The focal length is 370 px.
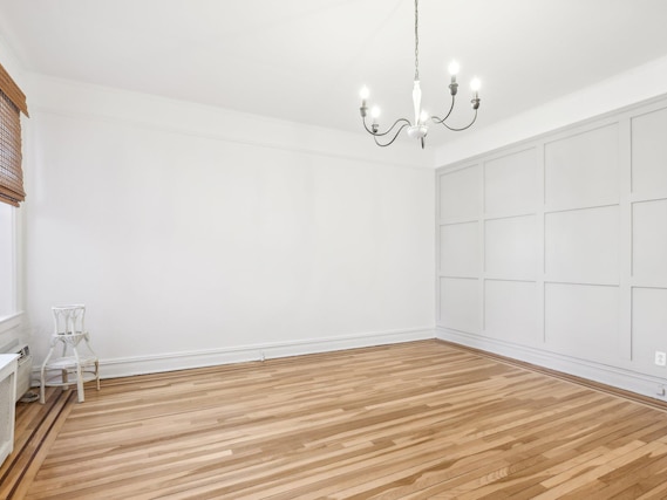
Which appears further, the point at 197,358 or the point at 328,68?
the point at 197,358

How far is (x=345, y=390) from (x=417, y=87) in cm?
261

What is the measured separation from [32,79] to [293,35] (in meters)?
2.60

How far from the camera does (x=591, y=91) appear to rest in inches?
148

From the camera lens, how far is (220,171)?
430cm

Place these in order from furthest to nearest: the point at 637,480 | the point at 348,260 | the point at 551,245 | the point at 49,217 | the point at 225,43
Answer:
the point at 348,260
the point at 551,245
the point at 49,217
the point at 225,43
the point at 637,480

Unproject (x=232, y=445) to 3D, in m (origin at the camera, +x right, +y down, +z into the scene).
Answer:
(-0.66, 1.28, 2.44)

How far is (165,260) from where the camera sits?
4.02 m

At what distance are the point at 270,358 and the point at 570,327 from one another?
335 cm

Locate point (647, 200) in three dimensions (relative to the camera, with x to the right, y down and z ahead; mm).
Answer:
(2816, -441, 3401)

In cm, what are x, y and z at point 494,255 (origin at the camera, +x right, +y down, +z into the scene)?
(208, 8, 488)

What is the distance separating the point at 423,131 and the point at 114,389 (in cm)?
347

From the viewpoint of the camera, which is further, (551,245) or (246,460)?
(551,245)

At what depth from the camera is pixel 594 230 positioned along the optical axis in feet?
12.5

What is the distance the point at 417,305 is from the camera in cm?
562

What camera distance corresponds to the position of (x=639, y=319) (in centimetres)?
346

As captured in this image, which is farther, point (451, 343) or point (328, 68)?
point (451, 343)

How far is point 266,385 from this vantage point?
358 cm

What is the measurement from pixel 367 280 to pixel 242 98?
2790 millimetres

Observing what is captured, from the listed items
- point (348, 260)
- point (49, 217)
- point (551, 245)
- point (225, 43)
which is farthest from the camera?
point (348, 260)

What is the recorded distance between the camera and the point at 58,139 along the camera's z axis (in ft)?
11.8

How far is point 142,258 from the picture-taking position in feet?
12.8

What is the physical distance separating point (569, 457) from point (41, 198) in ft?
15.6
